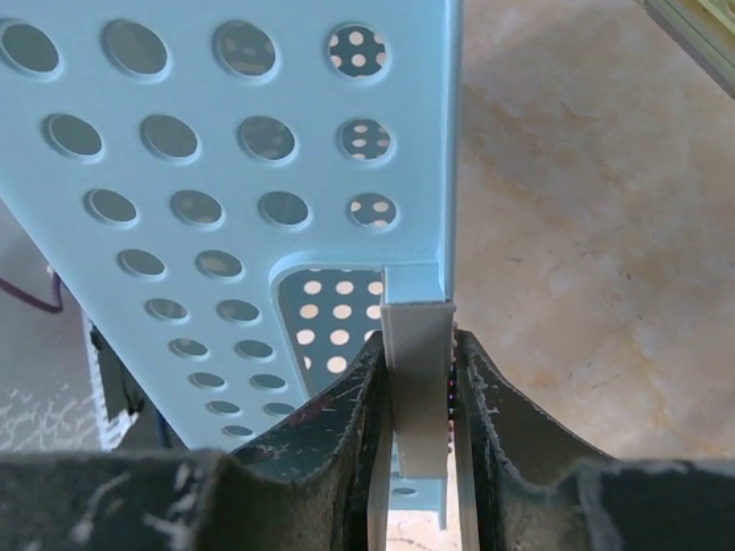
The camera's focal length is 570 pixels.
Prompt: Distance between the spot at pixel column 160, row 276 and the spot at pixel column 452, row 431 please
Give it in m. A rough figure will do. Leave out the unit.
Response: 0.08

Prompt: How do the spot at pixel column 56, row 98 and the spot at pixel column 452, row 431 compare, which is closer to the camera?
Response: spot at pixel column 56, row 98

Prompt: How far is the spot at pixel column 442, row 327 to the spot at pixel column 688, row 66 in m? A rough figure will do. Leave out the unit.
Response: 0.27

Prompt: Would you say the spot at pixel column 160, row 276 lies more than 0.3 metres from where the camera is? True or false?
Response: False

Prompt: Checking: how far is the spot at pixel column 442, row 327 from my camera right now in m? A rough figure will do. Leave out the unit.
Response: 0.12

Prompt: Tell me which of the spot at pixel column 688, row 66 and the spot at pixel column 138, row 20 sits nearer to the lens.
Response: spot at pixel column 138, row 20

